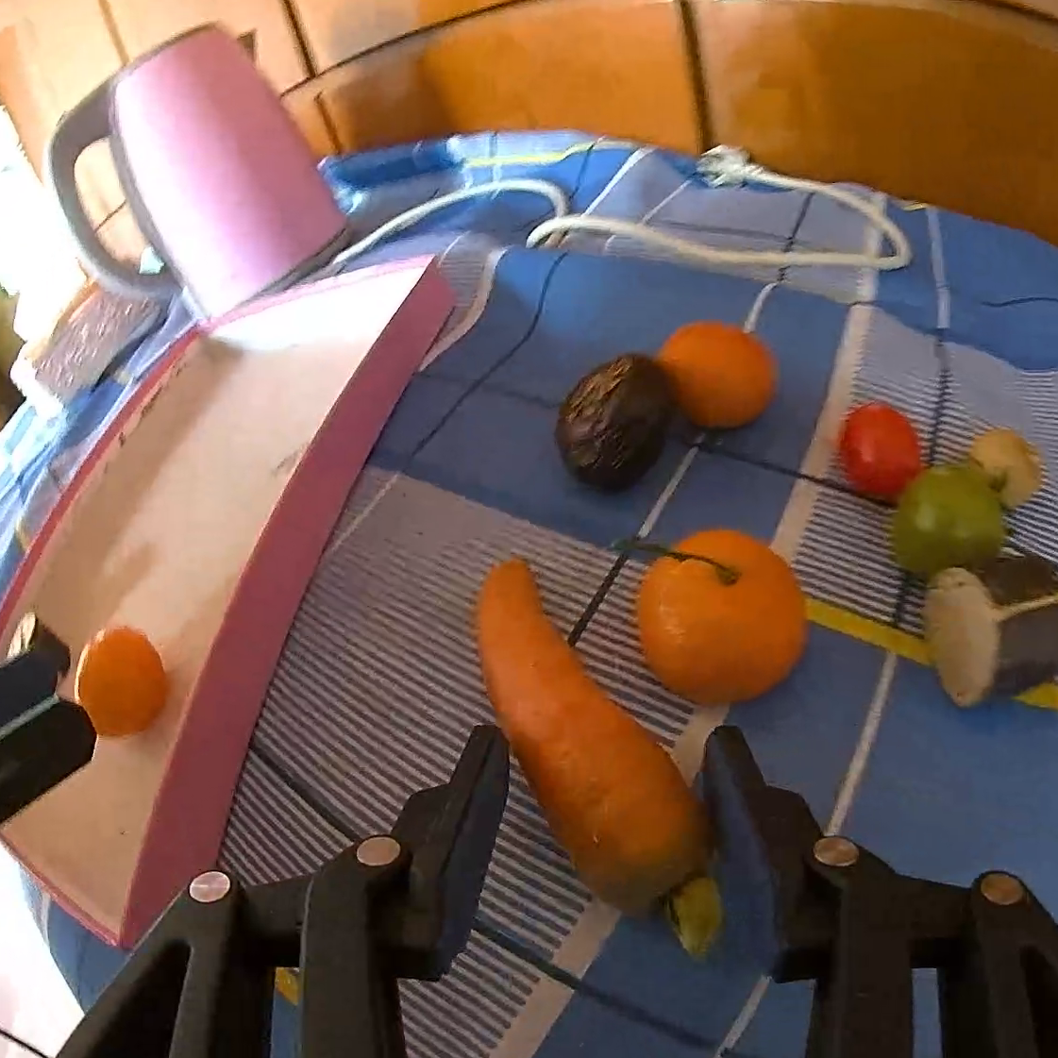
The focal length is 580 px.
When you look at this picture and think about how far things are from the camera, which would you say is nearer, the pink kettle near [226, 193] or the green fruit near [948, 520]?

The nearer one is the green fruit.

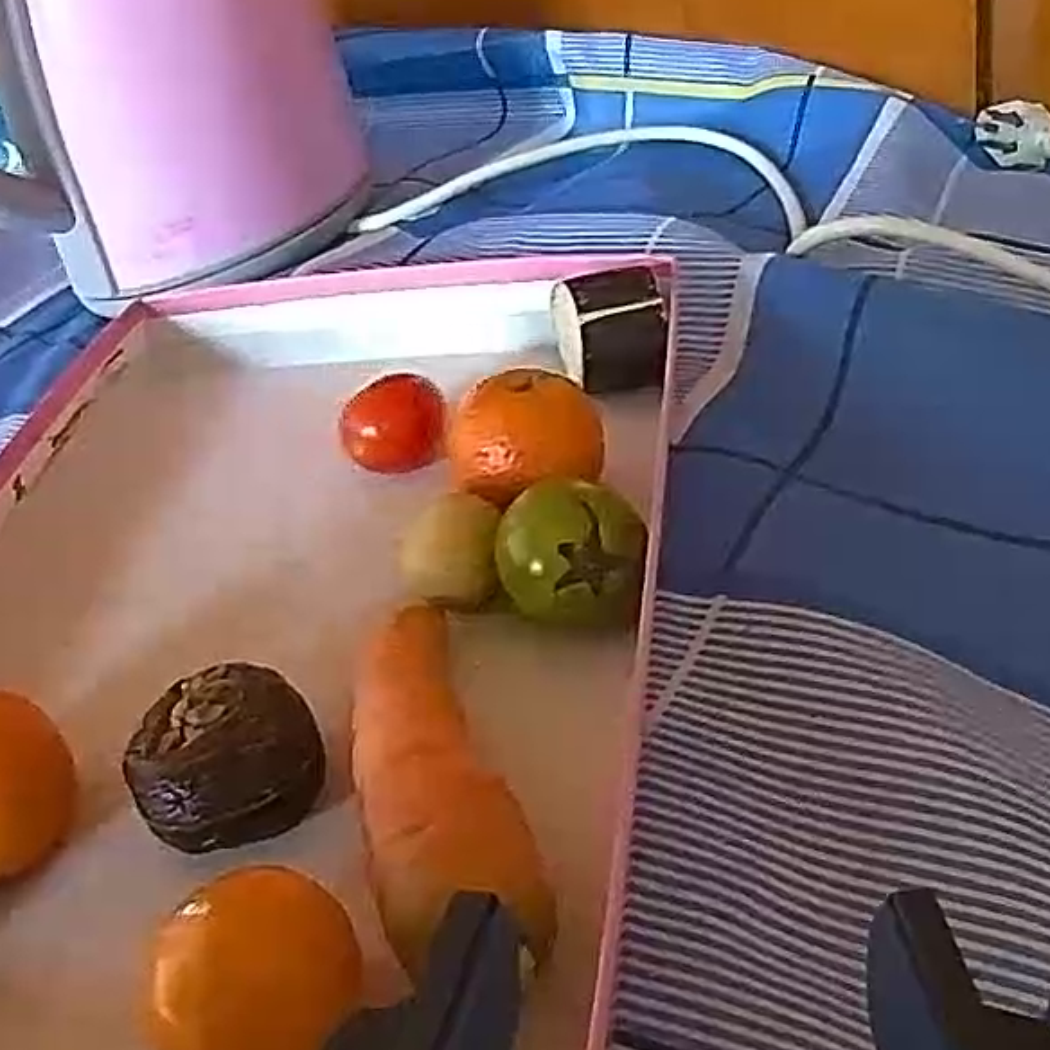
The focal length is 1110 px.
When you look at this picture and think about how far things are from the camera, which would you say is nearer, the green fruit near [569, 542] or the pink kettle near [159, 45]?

The nearer one is the green fruit.

